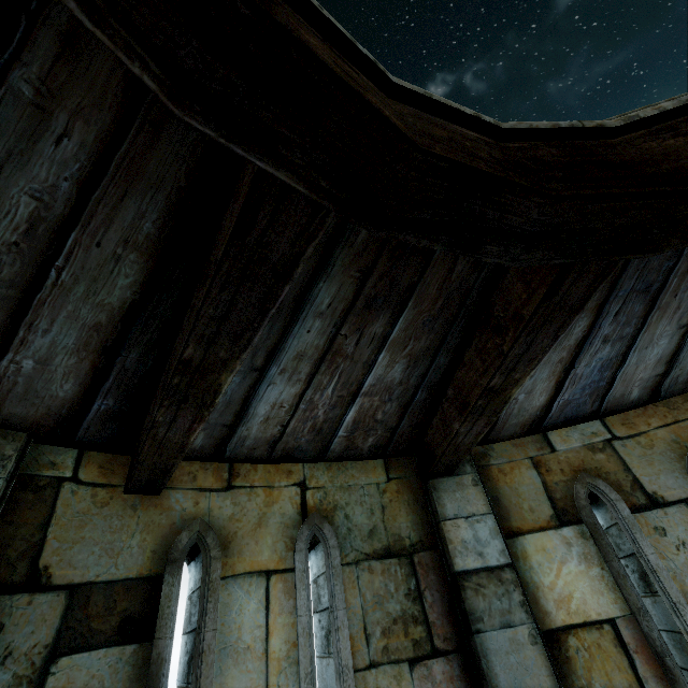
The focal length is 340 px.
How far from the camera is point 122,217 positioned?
1.20 m

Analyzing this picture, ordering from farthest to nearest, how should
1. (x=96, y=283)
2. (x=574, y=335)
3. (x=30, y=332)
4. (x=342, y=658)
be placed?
(x=342, y=658) → (x=574, y=335) → (x=30, y=332) → (x=96, y=283)

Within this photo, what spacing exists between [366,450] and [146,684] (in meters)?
2.03

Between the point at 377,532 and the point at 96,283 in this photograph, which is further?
the point at 377,532

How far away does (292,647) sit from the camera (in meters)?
2.35

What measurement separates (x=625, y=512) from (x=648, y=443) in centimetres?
70

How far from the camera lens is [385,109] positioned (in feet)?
2.95

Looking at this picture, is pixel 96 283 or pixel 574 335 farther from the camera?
pixel 574 335

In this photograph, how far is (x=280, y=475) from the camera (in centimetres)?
305

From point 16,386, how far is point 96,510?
39.7 inches

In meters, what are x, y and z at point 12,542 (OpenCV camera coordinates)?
(-1.89, 1.13, 1.96)

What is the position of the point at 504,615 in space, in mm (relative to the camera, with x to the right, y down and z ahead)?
(1192, 2013, 2551)

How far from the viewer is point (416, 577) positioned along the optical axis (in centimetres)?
278

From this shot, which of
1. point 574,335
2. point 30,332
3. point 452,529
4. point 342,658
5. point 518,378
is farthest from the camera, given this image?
point 452,529

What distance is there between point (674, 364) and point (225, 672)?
12.7 feet

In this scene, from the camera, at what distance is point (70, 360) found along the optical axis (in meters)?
1.72

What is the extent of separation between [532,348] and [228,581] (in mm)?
2527

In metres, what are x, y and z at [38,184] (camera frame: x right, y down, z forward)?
(-0.97, -0.50, 1.09)

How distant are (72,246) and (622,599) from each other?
4120 millimetres

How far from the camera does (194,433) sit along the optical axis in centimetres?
189

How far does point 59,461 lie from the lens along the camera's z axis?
2.30 metres

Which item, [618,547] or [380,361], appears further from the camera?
[618,547]

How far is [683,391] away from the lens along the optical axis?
3143 millimetres
